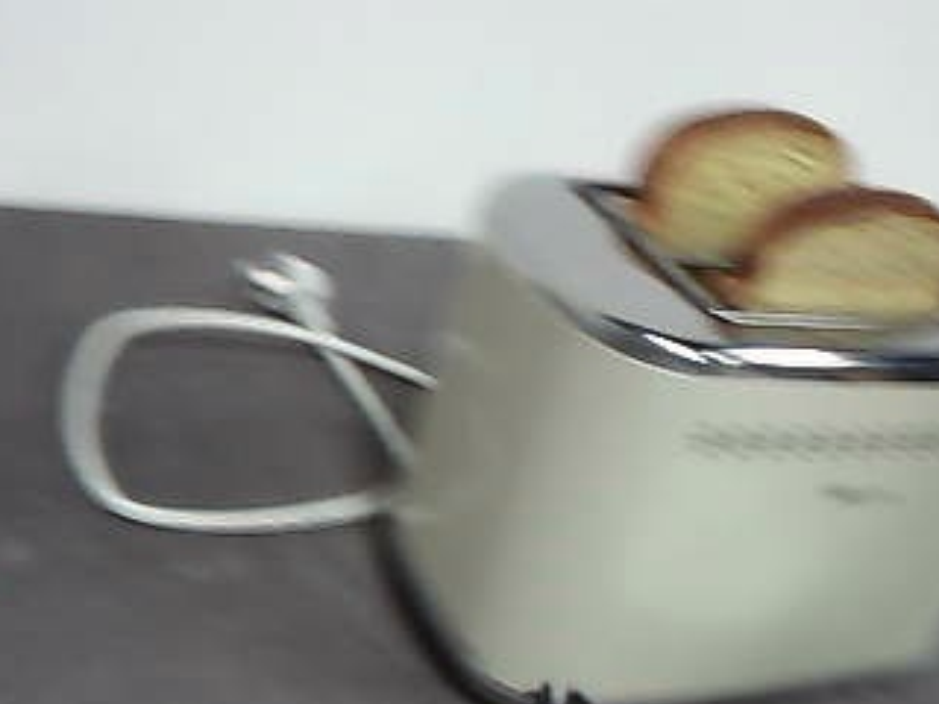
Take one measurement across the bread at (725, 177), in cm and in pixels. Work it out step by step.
Physical size ≈ 8.1 cm
Opposite edges: (650, 228), (811, 120)
Size in the image = sqrt((811 - 650)^2 + (228 - 120)^2) = 194 px
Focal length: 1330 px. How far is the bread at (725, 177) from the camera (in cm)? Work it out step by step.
Depth = focal length * physical size / size in the image = 1330 * 8.1 / 194 = 55.5 cm
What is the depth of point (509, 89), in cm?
90.6
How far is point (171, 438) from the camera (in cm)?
63.4
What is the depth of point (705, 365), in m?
0.431
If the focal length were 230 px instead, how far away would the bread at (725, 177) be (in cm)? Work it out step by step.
Depth = focal length * physical size / size in the image = 230 * 8.1 / 194 = 9.6 cm
